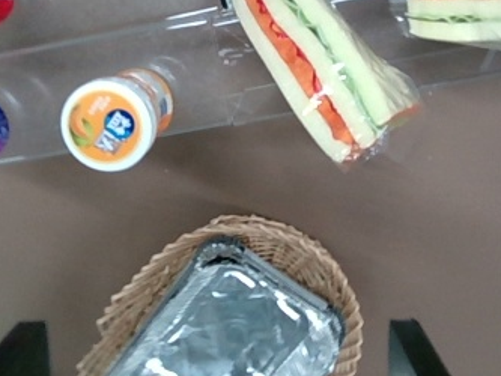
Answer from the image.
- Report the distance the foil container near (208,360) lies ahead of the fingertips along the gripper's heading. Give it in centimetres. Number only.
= 37.8
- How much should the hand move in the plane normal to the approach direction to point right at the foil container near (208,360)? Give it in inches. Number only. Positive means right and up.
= (-1.7, -8.7)
